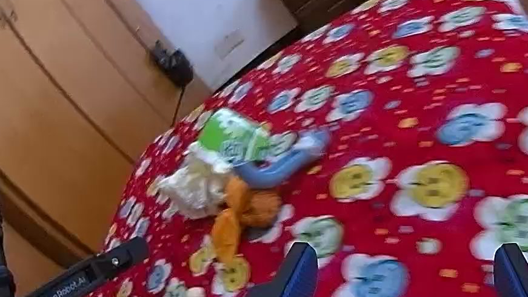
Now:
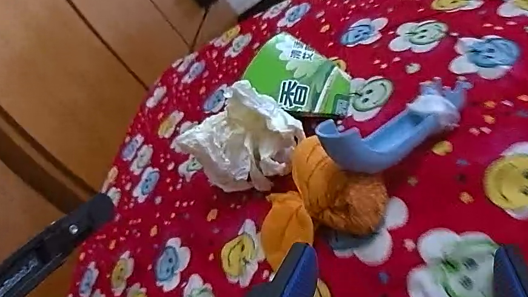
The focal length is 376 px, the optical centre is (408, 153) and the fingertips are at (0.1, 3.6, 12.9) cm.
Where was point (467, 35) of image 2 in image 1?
[343, 92]
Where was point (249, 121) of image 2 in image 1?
[201, 169]
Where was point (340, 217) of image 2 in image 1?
[249, 217]
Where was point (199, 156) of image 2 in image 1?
[173, 197]
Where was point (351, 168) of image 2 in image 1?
[254, 186]
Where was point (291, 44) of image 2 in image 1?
[228, 116]
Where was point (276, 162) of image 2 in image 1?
[221, 194]
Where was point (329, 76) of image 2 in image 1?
[253, 135]
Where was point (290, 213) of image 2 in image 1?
[224, 220]
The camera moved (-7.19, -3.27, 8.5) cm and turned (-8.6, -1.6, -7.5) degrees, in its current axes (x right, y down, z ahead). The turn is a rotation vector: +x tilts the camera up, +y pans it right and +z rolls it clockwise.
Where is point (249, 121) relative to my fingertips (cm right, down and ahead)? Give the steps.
Match in image 1: (201, 169)
Lens distortion: significant, but it mostly cancels in the depth
With the camera's turn undone = (201, 169) rotated by (8.6, 1.6, 7.5) degrees = (216, 86)
Parallax in y = 86 - 121 = -35 px
Pixels from centre = 86 - 153 = -67 px
Depth = (focal length * move down - pixels from centre * move ahead) / parallax = (376 * (-3.27) - (-67) * 8.5) / (-35) = (-1229.52 - (-569.5)) / (-35) = -660.02 / (-35) = 18.9 cm
Right of the camera: about -8.6 cm
Down from the camera: about -1.7 cm
Offset = (right, down, depth) - fingertips = (-8.6, -1.7, 18.9) - (0.1, 3.6, 12.9) = (-8.7, -5.3, 6.0) cm
Between the fingers? no
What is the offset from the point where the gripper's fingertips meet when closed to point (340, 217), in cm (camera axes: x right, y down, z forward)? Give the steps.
Match in image 1: (249, 217)
Lens distortion: too large to triangulate
Depth by eye: about 14.8 cm
Right of the camera = (x - centre x) * depth / focal length = (340 - 408) * 14.8 / 376 = -2.7 cm
Down from the camera = (y - centre y) * depth / focal length = (217 - 153) * 14.8 / 376 = 2.5 cm
Offset = (right, down, depth) - fingertips = (-2.7, 2.5, 14.8) - (0.1, 3.6, 12.9) = (-2.8, -1.1, 1.9) cm
Between the fingers? no
